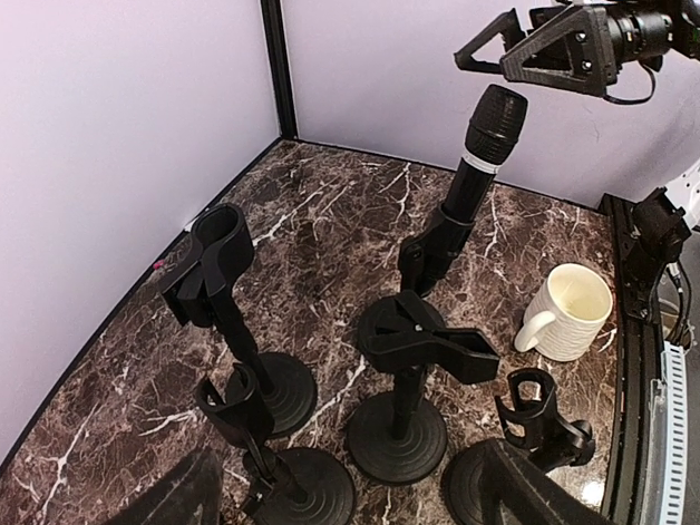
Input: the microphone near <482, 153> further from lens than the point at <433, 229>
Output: no
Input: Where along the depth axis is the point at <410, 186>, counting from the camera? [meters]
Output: 0.682m
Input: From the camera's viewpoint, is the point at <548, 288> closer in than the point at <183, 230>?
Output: yes
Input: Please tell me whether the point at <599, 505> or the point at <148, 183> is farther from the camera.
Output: the point at <148, 183>
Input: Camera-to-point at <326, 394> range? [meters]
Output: 0.427m
